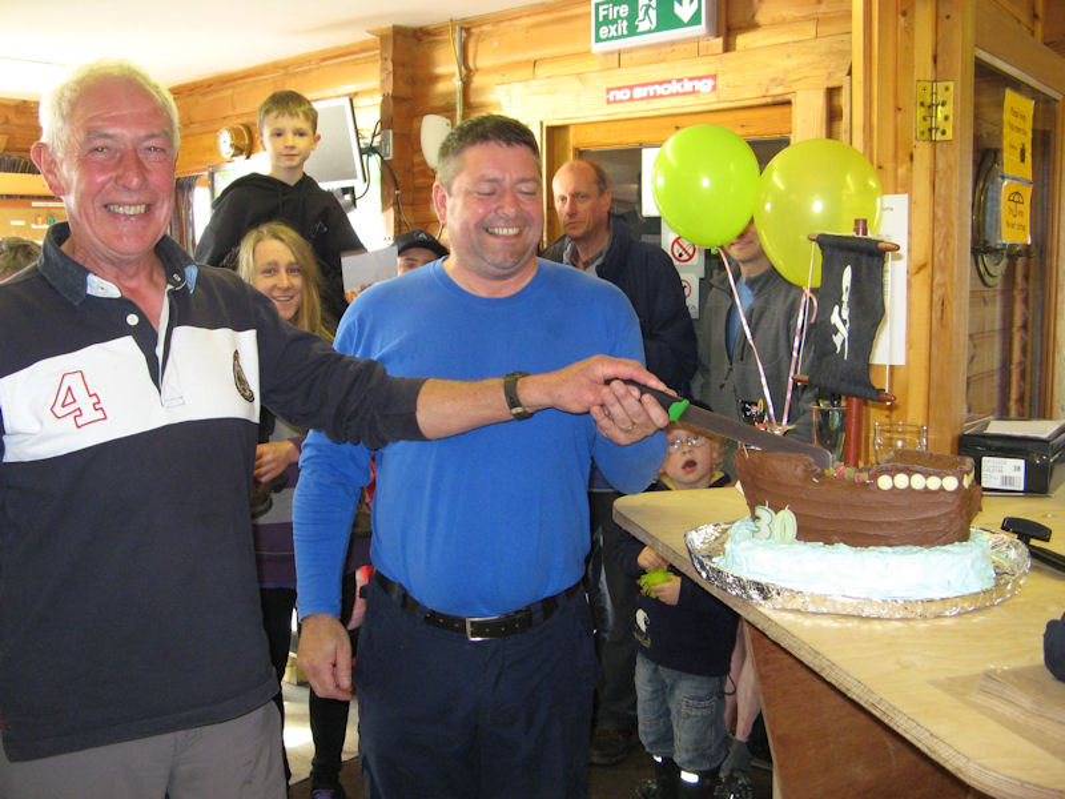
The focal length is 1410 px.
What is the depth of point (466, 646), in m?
1.993
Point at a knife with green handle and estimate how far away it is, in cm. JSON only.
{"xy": [734, 428], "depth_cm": 191.5}
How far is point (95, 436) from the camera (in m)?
1.701
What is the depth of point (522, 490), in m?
2.007
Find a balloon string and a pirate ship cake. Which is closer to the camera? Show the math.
Balloon string: at (750, 341), depth ~ 231.0 cm
Pirate ship cake: at (867, 497), depth ~ 192.7 cm
Compare the depths: 192.7 < 231.0
Answer: pirate ship cake
